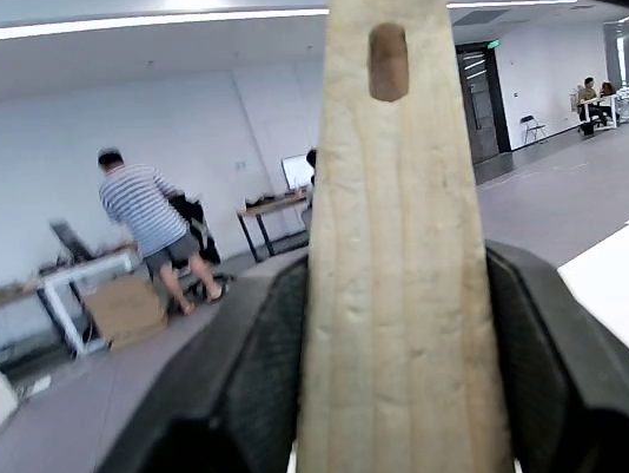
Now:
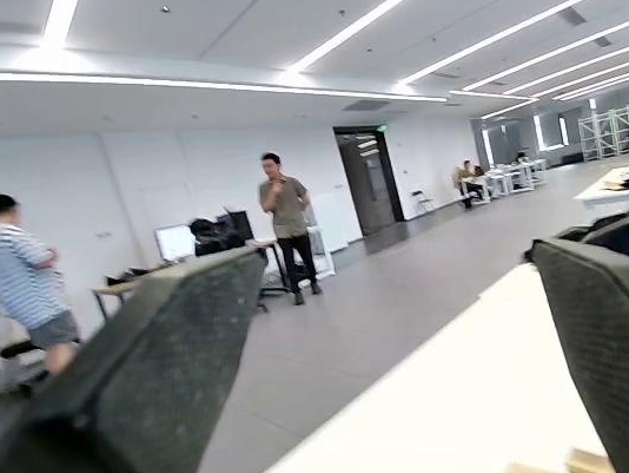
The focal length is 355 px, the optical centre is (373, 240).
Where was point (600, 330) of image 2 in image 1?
on the gripper
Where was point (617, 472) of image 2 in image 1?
on the gripper
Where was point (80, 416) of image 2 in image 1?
on the gripper
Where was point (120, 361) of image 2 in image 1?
on the gripper
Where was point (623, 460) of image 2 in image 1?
on the gripper
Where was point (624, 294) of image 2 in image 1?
on the gripper
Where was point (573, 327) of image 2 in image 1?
on the gripper
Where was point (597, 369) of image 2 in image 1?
on the gripper
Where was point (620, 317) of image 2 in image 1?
on the gripper
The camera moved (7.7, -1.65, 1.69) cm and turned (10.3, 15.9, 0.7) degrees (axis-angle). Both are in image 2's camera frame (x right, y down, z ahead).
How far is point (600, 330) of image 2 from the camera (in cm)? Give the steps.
Match in image 1: it moves with the camera, so can't triangulate
Estimated depth ≈ 7.0 cm
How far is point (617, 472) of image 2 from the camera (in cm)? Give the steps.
Match in image 1: it moves with the camera, so can't triangulate
Estimated depth ≈ 6.7 cm
